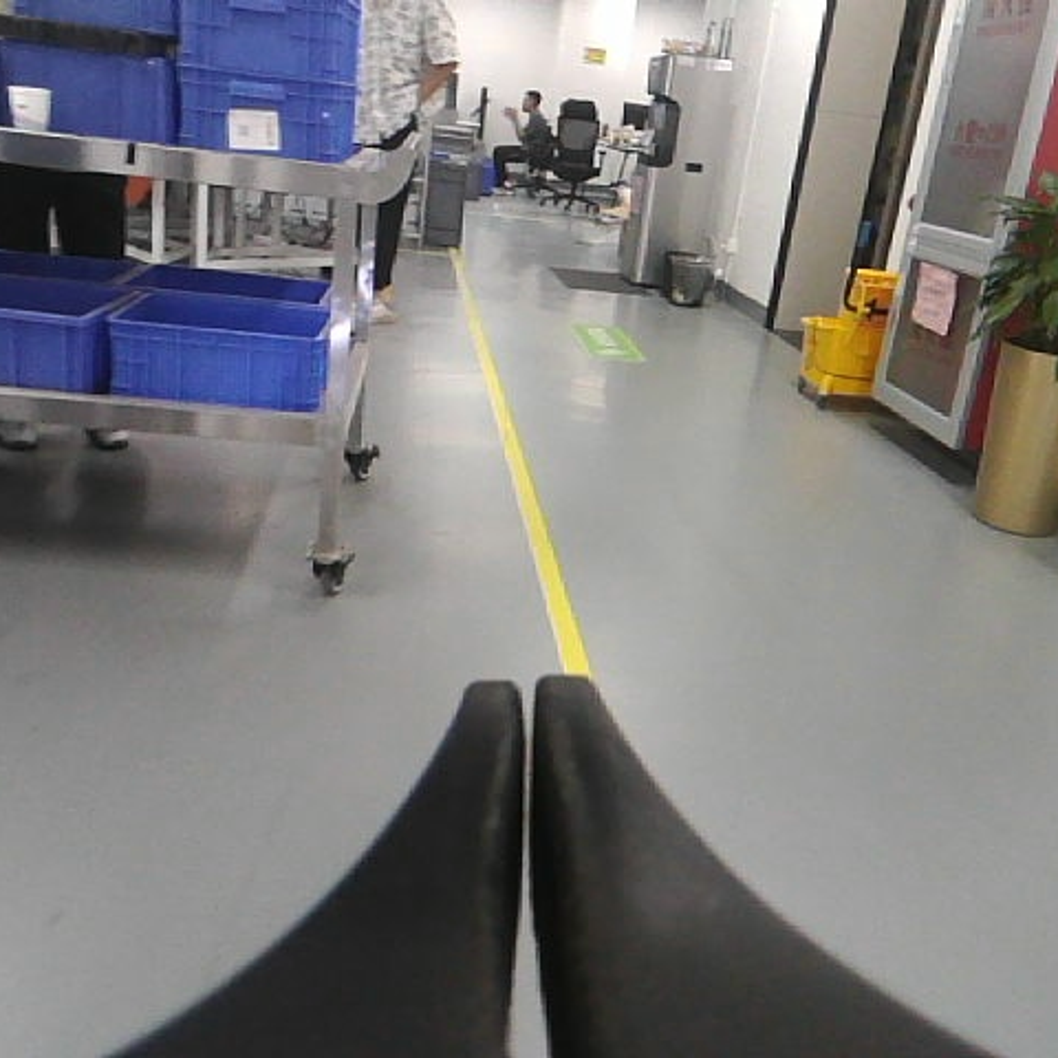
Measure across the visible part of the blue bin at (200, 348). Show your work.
Real size ~ 40.6 cm
Edges: (111, 340), (324, 359)
Apparent size = sqrt((324 - 111)**2 + (359 - 340)**2) = 214 px
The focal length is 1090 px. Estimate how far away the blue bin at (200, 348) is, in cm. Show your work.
Distance from the camera = focal length * real size / apparent size = 1090 * 40.6 / 214 = 206.8 cm
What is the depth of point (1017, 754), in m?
2.012
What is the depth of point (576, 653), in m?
2.171
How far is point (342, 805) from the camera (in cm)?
162.7
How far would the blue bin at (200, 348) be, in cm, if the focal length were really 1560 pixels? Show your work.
Distance from the camera = focal length * real size / apparent size = 1560 * 40.6 / 214 = 296.0 cm
